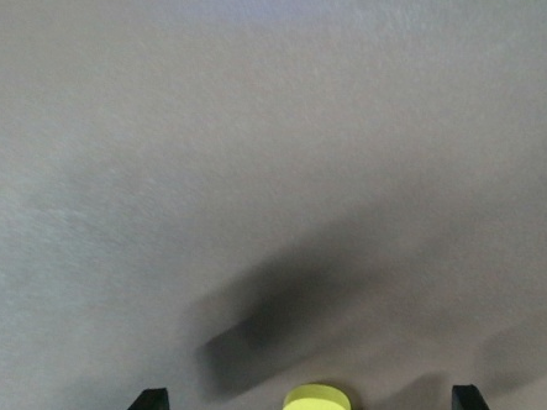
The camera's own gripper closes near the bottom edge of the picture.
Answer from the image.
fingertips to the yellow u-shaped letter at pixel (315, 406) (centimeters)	0.9
